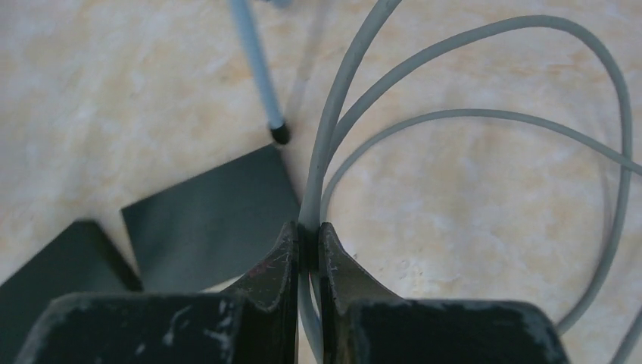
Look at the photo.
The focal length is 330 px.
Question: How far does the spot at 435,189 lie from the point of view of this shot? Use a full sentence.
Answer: The spot at 435,189 has a depth from the camera of 12.0 inches.

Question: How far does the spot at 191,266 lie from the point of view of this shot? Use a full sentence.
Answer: The spot at 191,266 has a depth from the camera of 11.5 inches.

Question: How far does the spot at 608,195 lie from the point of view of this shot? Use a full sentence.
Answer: The spot at 608,195 has a depth from the camera of 11.5 inches.

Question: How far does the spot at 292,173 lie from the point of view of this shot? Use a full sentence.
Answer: The spot at 292,173 has a depth from the camera of 12.6 inches.

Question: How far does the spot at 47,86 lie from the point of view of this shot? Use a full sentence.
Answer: The spot at 47,86 has a depth from the camera of 14.0 inches.

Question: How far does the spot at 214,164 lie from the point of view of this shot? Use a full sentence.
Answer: The spot at 214,164 has a depth from the camera of 12.9 inches.

